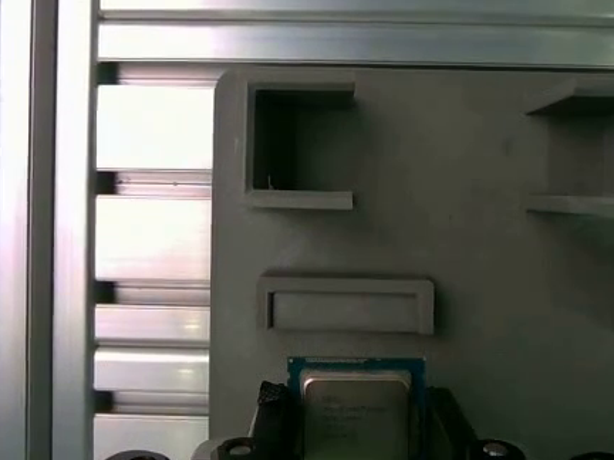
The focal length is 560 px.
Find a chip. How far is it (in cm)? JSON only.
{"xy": [363, 405], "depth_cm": 14.5}
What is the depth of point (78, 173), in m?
0.203
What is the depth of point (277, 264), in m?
0.195
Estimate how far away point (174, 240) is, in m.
0.203
